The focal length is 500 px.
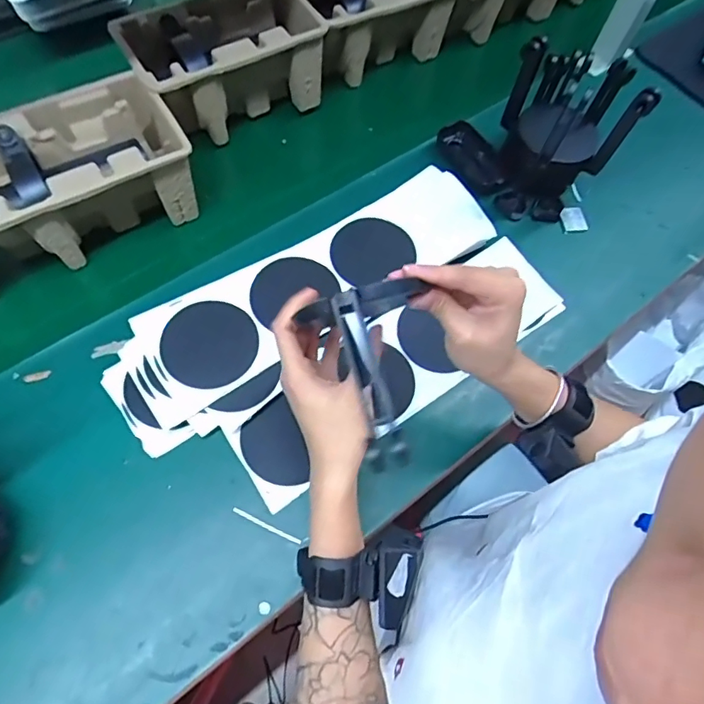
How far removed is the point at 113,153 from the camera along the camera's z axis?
0.517m

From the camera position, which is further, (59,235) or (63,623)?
(59,235)

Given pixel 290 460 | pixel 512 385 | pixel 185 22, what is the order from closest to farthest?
pixel 512 385, pixel 290 460, pixel 185 22

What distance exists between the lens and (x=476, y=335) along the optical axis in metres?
0.357

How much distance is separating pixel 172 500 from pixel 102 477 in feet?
0.234

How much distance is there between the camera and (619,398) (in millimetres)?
814

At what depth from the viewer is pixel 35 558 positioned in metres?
0.436

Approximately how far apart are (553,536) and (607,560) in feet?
0.142

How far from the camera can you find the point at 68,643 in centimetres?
41.4

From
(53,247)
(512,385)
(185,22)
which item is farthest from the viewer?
(185,22)

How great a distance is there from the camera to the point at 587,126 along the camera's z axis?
0.601m

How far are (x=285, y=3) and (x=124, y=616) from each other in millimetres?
725

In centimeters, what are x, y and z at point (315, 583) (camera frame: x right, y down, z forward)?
(-2.6, 16.9, 36.4)

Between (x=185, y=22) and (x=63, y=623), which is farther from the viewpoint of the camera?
(x=185, y=22)

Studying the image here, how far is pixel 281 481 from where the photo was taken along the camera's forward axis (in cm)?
47.3

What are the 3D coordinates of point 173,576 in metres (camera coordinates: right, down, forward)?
(-0.157, 0.197, 0.439)

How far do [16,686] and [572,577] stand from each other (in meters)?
0.438

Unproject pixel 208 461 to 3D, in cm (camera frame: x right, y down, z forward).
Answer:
(-13.8, 10.4, 47.7)

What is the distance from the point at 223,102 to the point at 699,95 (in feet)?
2.366

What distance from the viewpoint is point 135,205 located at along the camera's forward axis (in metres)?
0.568

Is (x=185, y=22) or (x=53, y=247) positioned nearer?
(x=53, y=247)

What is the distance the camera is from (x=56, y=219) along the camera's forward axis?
50.3cm

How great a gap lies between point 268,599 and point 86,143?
51.6cm
